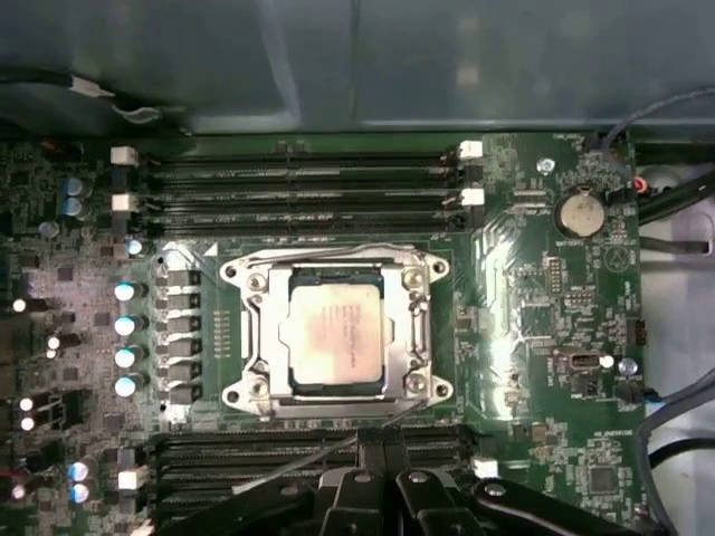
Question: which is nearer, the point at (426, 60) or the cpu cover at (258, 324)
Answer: The point at (426, 60).

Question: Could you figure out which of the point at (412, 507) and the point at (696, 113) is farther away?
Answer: The point at (696, 113).

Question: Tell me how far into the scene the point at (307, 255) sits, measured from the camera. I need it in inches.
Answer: Around 8 in.

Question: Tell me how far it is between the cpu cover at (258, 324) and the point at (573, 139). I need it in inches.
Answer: Around 7 in.

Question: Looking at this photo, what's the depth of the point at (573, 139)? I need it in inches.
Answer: Around 8 in.

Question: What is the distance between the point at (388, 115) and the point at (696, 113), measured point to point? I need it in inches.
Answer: Around 5 in.

